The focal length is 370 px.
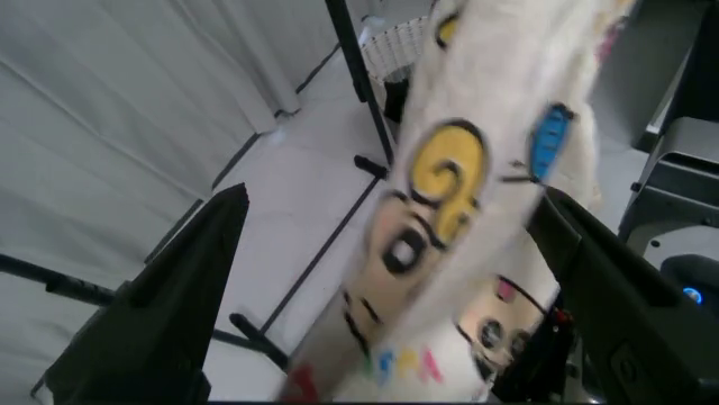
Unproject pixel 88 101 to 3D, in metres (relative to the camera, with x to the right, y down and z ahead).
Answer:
(-0.823, -0.314, 1.110)

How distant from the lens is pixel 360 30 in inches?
71.71

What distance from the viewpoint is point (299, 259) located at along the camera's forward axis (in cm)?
130.7

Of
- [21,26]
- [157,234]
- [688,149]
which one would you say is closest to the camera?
[688,149]

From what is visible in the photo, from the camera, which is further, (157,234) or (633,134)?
(157,234)

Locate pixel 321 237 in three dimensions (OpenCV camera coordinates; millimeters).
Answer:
(-126, 122, 1326)

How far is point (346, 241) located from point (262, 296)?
35.0 centimetres

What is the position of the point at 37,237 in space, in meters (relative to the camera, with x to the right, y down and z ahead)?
(-0.975, 0.103, 1.107)

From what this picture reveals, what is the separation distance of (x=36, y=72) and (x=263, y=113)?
0.735 meters

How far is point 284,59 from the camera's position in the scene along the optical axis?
156.2 cm

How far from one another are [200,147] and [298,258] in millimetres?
615

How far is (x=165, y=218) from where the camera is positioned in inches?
57.42

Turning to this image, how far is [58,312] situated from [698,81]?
178.8cm

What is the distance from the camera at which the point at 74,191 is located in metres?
1.181

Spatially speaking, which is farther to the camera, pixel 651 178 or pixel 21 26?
pixel 21 26

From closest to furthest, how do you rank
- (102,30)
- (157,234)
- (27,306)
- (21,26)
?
(21,26)
(102,30)
(27,306)
(157,234)

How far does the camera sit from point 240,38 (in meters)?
1.332

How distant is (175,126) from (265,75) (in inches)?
15.70

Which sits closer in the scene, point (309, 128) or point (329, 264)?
point (329, 264)

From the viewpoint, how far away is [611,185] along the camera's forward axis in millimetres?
1154

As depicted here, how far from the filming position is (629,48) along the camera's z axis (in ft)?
4.548

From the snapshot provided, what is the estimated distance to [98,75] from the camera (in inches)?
43.76

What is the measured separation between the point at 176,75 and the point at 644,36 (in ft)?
5.791
